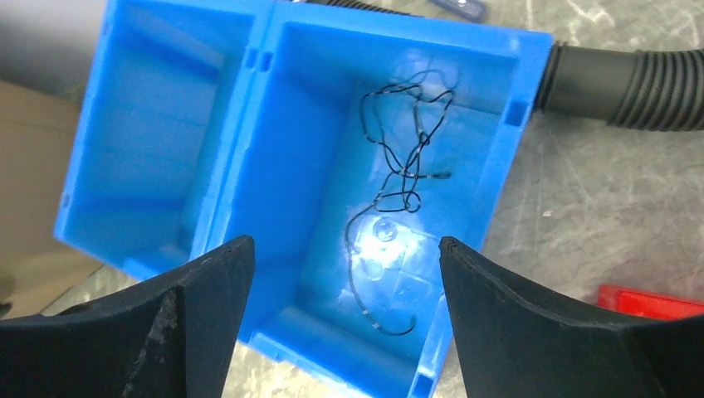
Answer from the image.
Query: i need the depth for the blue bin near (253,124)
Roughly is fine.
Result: around 8 inches
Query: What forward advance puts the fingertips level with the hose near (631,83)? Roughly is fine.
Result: around 4 inches
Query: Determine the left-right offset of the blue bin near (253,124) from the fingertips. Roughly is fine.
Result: 2 inches left
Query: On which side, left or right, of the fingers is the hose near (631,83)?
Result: right
